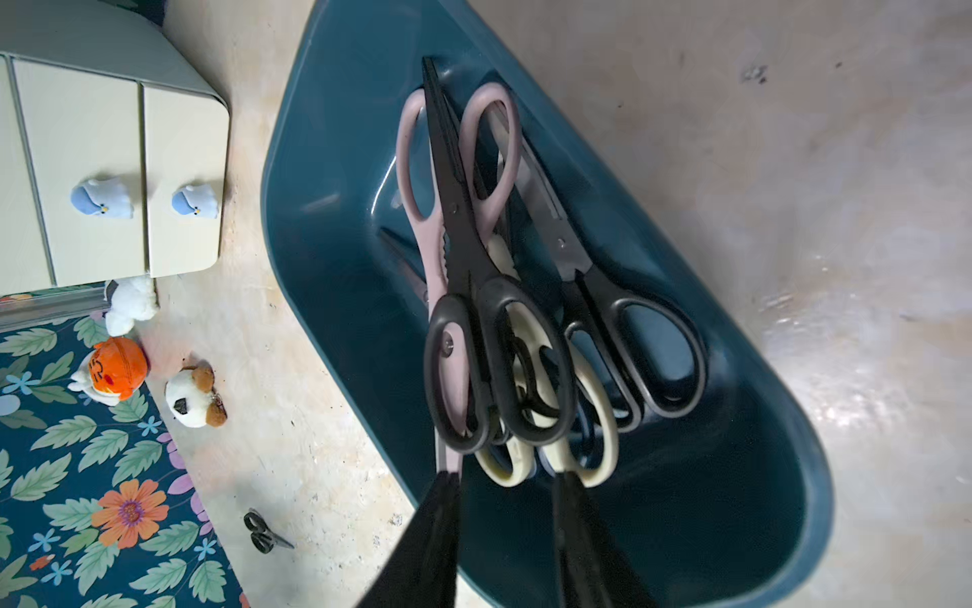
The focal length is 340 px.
distance, fingertips to the pink scissors: 153 millimetres
